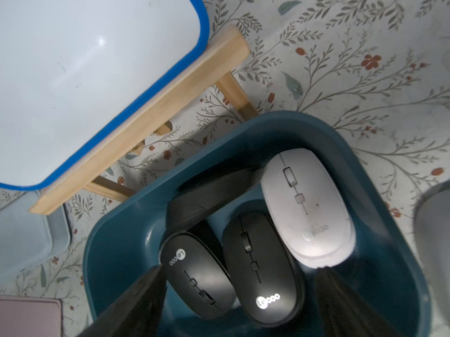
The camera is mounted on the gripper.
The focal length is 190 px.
For the black mouse located at (x=266, y=276), the width is 2.3 inches.
Looking through the camera, the white mouse located at (x=304, y=202) is about 6.1 inches away.
